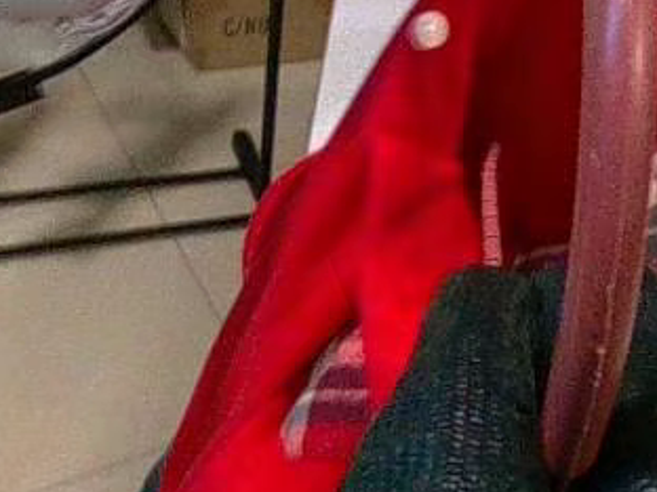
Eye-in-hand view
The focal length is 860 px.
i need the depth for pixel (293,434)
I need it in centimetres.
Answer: Around 30.7 cm.
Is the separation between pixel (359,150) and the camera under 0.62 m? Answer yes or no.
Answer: Yes.
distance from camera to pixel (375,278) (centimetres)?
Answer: Approximately 27.8 cm.
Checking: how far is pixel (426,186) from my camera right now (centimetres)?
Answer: Estimated at 27.0 cm.
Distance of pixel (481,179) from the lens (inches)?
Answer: Roughly 10.8 in.
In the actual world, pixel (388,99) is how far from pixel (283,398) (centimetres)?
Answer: Close to 11.4 cm.
